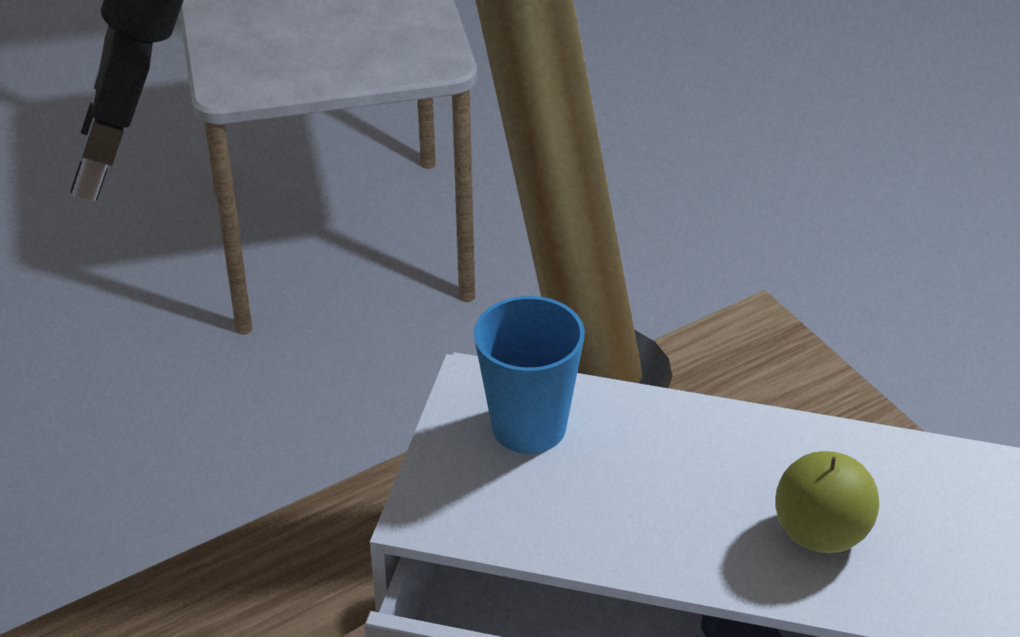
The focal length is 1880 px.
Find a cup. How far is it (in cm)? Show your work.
Pixel: (534, 392)
Edge pixels: (521, 296), (551, 447)
Size in pixels = sqrt((551 - 521)**2 + (447 - 296)**2) = 154 px
True size ~ 10.6 cm
Depth = focal length * true size / size in pixels = 1880 * 10.6 / 154 = 129.4 cm
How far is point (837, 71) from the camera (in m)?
3.691
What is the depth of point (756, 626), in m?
1.260
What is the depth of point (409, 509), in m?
1.258
